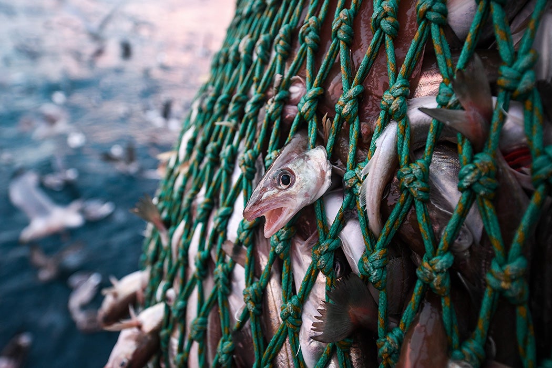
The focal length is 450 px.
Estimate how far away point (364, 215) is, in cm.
47.1
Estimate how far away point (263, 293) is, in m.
0.563
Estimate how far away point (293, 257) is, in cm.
53.7
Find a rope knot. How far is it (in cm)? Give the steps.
Pixel: (509, 279)
Endpoints: (495, 258), (523, 302)
Size in pixels = sqrt((523 - 495)^2 + (302 - 258)^2) = 52 px
Real size ≈ 4.5 cm
Distance from the camera = focal length * real size / size in pixels = 450 * 4.5 / 52 = 38.9 cm
